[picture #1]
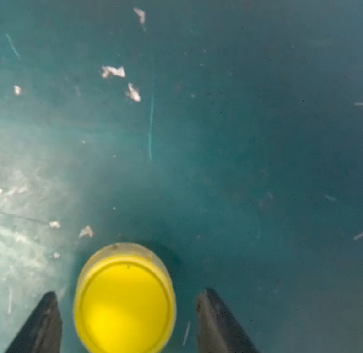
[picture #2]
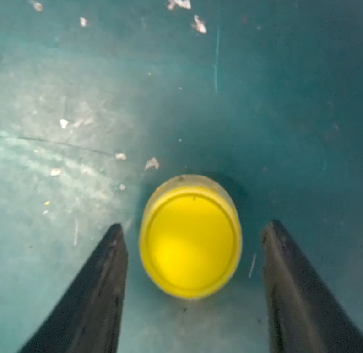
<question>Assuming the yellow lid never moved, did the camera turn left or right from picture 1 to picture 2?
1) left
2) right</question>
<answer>1</answer>
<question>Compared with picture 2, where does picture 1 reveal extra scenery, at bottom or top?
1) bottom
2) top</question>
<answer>2</answer>
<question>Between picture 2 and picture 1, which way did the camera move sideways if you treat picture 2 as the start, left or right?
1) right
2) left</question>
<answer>1</answer>
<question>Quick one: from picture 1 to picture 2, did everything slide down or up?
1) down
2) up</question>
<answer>2</answer>
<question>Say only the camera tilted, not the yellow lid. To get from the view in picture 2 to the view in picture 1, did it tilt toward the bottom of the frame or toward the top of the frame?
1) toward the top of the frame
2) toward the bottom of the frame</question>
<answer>1</answer>
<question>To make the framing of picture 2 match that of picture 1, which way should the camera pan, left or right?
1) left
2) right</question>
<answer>2</answer>
